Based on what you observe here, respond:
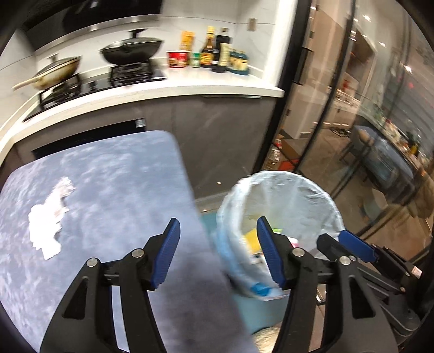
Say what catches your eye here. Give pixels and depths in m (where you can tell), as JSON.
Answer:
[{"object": "table", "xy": [122, 176], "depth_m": 0.290}, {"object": "gas stove", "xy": [132, 75], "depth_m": 0.585}, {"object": "white counter", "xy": [189, 84], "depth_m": 0.549}, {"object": "crumpled white tissue", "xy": [49, 217]}, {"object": "bin", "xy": [282, 206], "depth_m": 0.399}, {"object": "red noodle cup", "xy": [177, 58], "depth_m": 0.735}]

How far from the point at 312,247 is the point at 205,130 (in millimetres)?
619

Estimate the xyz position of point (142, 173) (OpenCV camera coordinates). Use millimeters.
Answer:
(-147, -6, 304)

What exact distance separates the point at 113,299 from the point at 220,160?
82.6 centimetres

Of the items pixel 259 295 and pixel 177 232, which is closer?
pixel 177 232

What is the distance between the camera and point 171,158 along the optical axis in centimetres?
34.5

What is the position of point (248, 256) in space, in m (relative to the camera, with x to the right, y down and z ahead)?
(0.043, 0.110, 0.210)

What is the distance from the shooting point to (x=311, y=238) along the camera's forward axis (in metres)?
0.333

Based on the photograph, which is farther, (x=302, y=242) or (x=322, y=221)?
(x=302, y=242)

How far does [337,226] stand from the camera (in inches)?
10.62

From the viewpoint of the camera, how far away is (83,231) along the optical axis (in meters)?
0.198

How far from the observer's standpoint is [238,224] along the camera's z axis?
24.2 cm

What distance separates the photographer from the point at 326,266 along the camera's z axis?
6.5cm

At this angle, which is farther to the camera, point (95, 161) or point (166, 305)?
point (95, 161)

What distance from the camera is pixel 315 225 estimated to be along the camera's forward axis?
342 millimetres

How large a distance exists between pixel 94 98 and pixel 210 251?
0.606 m

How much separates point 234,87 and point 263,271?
643mm

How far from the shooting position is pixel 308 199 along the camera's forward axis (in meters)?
0.355
